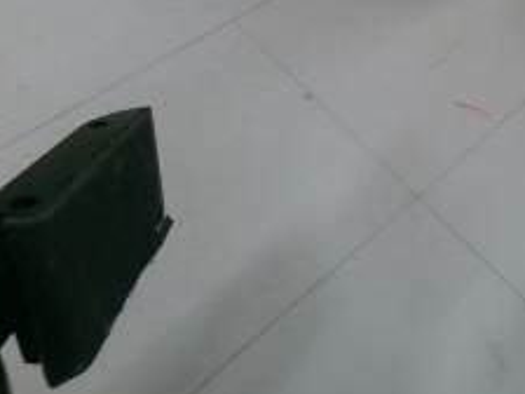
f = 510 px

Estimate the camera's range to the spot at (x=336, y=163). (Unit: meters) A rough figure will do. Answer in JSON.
{"answer_m": 0.16}

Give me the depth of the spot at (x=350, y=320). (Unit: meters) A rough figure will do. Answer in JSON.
{"answer_m": 0.14}

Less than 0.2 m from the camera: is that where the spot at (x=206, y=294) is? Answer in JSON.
{"answer": true}

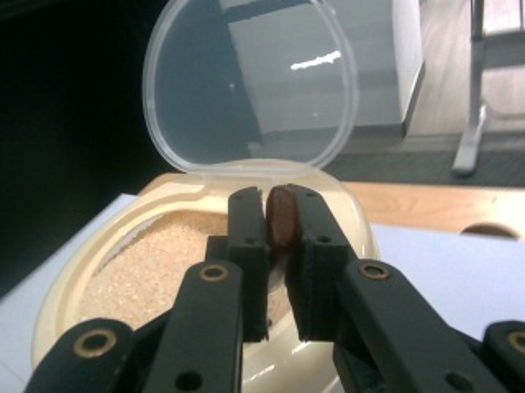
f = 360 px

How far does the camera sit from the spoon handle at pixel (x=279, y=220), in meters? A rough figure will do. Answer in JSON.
{"answer_m": 0.09}

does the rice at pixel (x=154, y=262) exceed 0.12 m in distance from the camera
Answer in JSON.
{"answer": true}

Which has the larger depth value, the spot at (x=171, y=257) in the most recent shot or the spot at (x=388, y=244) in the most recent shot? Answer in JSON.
{"answer": "spot at (x=388, y=244) in the most recent shot"}

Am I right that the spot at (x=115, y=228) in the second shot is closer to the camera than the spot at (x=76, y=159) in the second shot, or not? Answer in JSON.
{"answer": true}

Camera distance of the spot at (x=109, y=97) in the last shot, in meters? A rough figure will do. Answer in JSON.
{"answer_m": 1.30}

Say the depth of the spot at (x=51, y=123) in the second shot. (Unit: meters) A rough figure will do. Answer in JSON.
{"answer_m": 1.14}

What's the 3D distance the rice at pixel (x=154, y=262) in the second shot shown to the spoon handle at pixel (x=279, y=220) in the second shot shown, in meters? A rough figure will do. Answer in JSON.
{"answer_m": 0.16}

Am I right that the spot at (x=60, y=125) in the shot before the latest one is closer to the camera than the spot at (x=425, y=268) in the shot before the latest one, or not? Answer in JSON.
{"answer": false}

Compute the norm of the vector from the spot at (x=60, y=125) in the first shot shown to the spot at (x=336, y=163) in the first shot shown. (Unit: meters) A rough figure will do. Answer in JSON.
{"answer_m": 0.09}

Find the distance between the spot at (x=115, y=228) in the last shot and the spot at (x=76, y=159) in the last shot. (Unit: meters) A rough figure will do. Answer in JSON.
{"answer_m": 1.12}

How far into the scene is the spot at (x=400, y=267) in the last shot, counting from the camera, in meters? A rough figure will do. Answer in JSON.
{"answer_m": 0.34}

